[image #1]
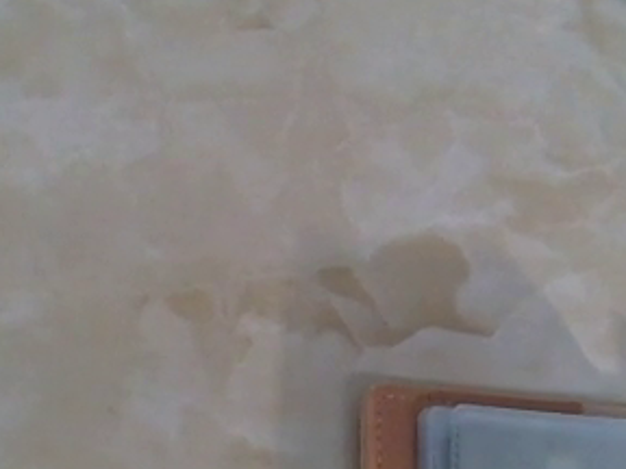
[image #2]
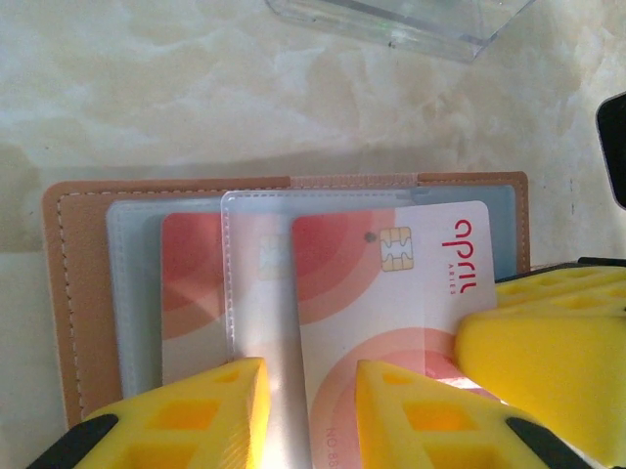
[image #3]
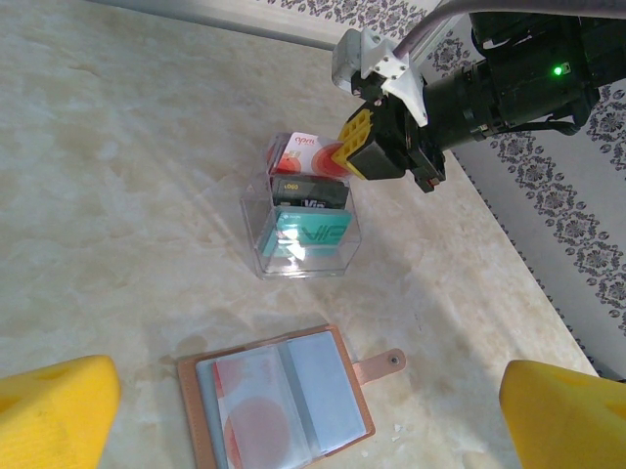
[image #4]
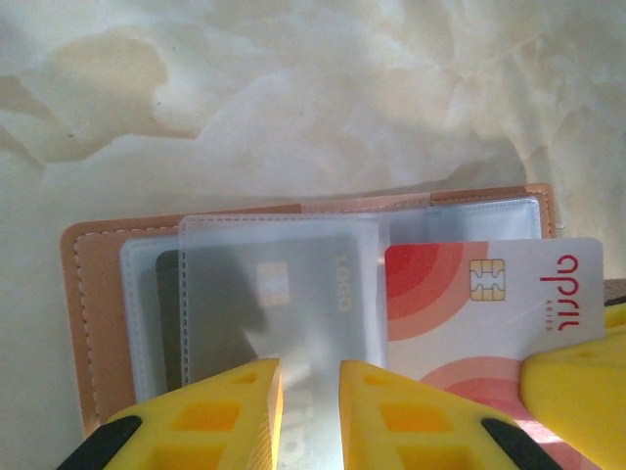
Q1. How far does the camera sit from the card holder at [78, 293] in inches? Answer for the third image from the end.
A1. 3.3 in

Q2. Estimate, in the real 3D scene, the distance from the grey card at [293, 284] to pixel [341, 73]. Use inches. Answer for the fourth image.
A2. 2.6 in

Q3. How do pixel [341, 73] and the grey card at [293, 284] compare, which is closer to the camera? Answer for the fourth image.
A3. the grey card at [293, 284]

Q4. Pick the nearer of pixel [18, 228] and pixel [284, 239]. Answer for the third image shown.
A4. pixel [18, 228]

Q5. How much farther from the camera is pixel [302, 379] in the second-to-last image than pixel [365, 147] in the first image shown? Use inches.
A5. 4.4 in

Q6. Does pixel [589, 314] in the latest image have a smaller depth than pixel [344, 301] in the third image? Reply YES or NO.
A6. YES

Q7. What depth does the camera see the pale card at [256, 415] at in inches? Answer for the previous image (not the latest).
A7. 11.6 in

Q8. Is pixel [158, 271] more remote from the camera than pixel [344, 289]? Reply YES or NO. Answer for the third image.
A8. NO

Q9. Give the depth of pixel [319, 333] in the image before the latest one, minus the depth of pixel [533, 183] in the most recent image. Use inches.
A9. 8.7 in

